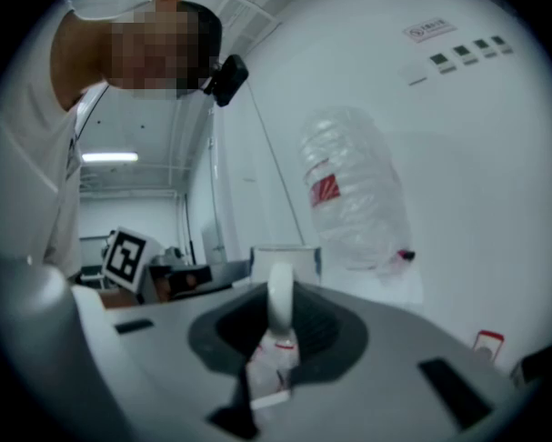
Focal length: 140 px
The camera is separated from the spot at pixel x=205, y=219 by 211.6 centimetres.
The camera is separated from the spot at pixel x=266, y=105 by 79.1 centimetres.
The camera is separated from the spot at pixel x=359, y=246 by 26.5 centimetres.
